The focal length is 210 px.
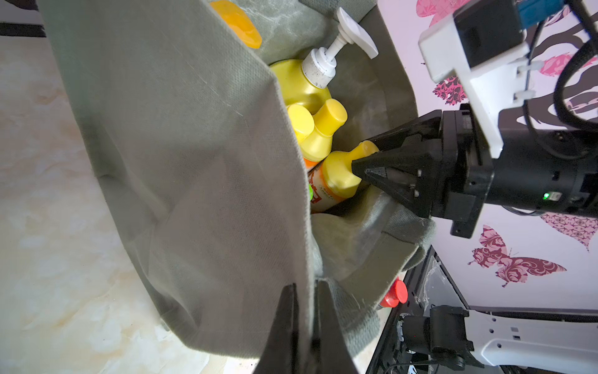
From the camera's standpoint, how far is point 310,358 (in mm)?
64

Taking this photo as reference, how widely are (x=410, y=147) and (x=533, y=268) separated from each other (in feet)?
2.29

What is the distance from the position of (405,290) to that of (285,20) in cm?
28.5

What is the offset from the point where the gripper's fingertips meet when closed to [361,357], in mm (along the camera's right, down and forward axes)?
(116, 270, 306)

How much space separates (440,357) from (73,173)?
62.5 cm

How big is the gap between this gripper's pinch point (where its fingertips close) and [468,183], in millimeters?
140

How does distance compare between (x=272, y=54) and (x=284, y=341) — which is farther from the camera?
(x=272, y=54)

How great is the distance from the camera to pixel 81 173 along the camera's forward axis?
0.26 metres

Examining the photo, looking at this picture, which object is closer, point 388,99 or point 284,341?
point 284,341

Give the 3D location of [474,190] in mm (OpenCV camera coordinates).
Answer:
(124, 7, 150)

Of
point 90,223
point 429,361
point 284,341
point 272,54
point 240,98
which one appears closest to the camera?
point 284,341

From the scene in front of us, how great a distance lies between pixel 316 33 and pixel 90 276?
0.35 meters

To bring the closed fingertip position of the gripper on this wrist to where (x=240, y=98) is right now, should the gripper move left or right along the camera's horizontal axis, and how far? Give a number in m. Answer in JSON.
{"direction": "left", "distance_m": 0.026}

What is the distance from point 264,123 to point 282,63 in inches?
6.99

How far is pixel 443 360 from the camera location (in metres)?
0.37

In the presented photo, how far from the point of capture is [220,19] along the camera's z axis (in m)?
0.08

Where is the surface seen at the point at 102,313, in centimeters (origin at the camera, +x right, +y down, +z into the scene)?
(-21.9, 13.8, 22.9)

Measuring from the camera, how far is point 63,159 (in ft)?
0.83

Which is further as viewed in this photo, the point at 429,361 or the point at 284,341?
the point at 429,361

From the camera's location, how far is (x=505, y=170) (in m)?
0.15

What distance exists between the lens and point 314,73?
0.737ft

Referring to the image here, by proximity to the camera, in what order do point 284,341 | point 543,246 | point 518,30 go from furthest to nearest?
point 543,246 → point 518,30 → point 284,341

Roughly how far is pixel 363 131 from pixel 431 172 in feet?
0.35

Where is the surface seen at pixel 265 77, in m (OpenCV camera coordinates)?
(-0.014, -0.037, 0.080)

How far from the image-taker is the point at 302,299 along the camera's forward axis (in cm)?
7.5

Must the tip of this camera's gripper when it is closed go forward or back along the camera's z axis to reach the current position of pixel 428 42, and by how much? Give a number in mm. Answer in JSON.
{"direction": "forward", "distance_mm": 40}

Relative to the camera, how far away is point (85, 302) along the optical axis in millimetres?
225
